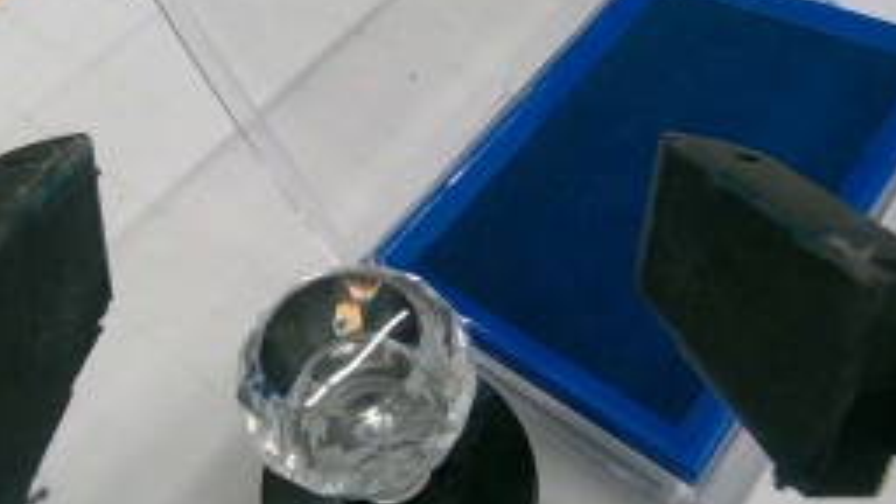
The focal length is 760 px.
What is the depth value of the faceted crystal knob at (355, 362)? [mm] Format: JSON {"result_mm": 105}
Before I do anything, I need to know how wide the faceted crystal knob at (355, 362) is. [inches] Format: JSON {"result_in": 1.3}
